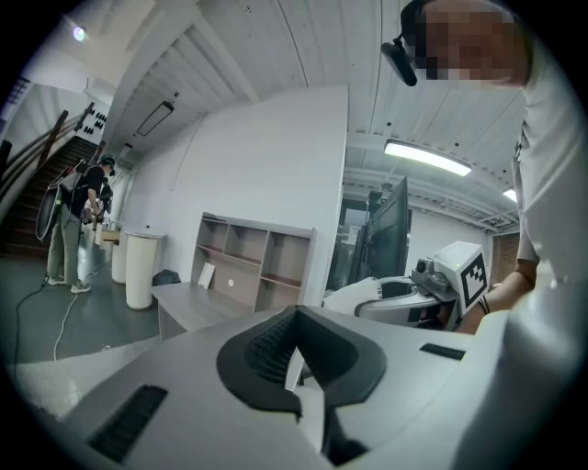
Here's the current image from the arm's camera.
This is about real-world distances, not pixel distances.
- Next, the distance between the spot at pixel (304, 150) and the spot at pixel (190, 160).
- 138.4 cm
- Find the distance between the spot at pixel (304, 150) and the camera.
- 90.3 cm
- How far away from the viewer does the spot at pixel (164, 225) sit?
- 124.1 cm
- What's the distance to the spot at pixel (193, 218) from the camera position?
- 110.1 cm
